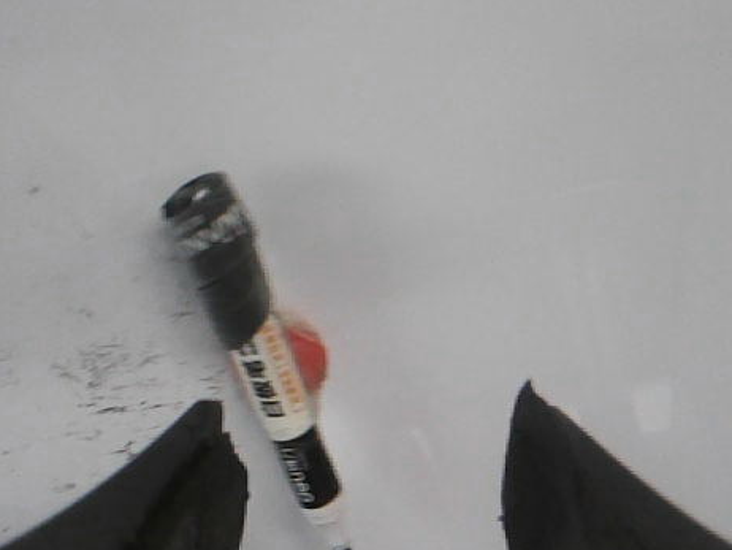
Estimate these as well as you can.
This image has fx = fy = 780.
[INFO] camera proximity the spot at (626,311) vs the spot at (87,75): The spot at (87,75).
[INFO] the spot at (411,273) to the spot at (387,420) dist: 5 cm.
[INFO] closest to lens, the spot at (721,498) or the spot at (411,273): The spot at (411,273).
